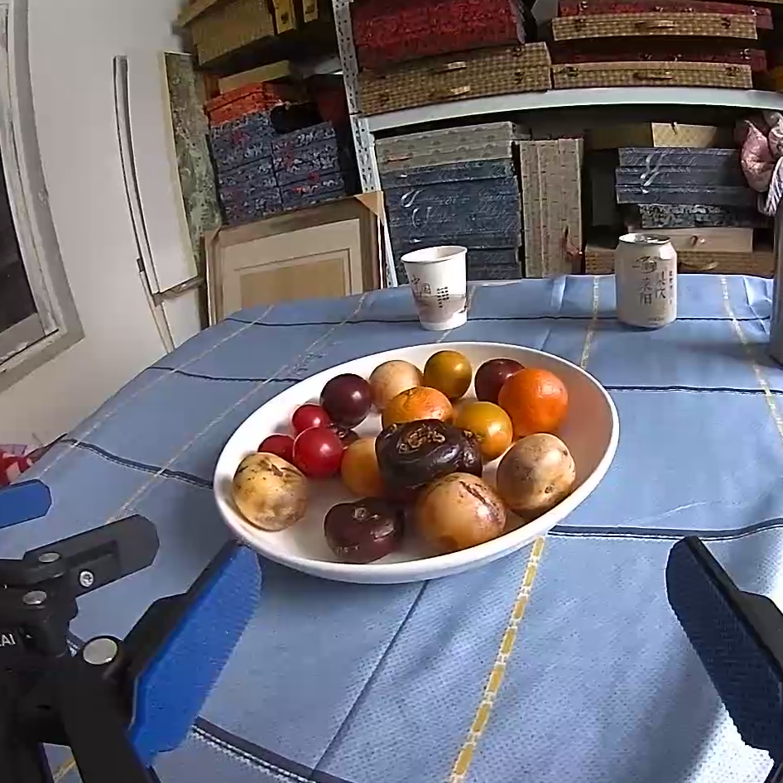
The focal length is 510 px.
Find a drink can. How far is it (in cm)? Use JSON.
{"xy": [643, 260], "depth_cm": 46.2}
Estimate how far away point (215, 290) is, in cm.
150.8
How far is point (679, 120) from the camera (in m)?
1.178
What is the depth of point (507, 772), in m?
0.153
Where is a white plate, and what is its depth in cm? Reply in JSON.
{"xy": [588, 431], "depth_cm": 30.8}
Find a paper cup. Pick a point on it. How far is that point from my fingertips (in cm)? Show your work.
Where the fingertips would meet: at (469, 541), depth: about 12.9 cm
Paper cup: at (436, 271), depth: about 53.4 cm
Forward = object depth - fingertip depth = 53.4 - 12.9 = 40.5 cm
Right of the fingertips: about -3.2 cm
Down from the fingertips: about -17.5 cm
Total distance = sqrt(forward^2 + right^2 + down^2) = sqrt(40.5^2 + (-3.2)^2 + (-17.5)^2) = 44.2 cm
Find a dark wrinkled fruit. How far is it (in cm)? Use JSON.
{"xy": [367, 529], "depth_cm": 24.5}
